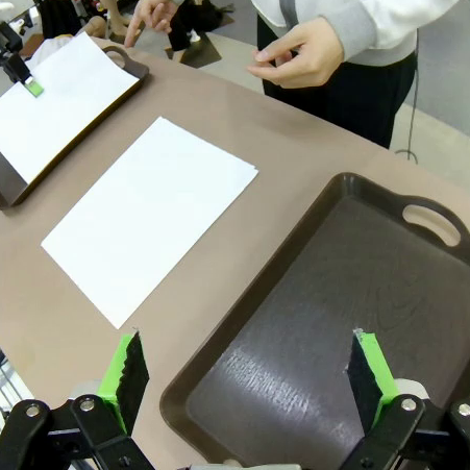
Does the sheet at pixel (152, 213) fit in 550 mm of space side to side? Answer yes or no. Yes.
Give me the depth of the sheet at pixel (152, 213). Approximately 53.7 cm.
